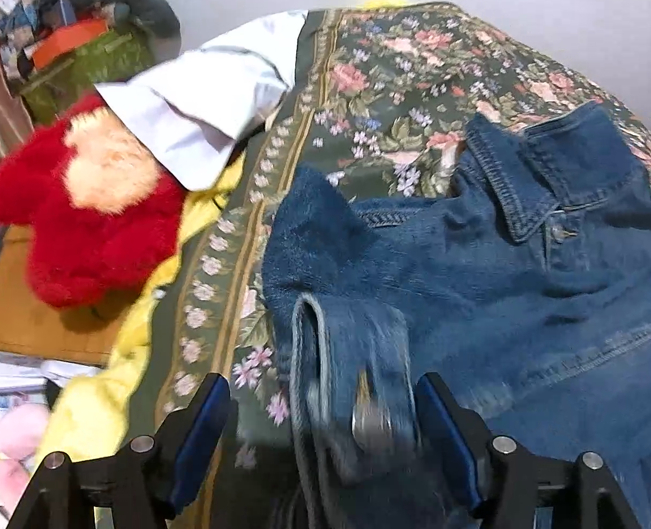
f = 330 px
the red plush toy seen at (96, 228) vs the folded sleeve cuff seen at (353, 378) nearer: The folded sleeve cuff
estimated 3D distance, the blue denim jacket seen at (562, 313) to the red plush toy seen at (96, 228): 38.6 cm
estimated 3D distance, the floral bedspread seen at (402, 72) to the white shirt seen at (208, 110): 24.8 cm
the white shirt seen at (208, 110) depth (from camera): 32.8 cm
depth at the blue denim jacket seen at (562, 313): 19.3 cm
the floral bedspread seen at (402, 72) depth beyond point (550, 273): 16.5 cm
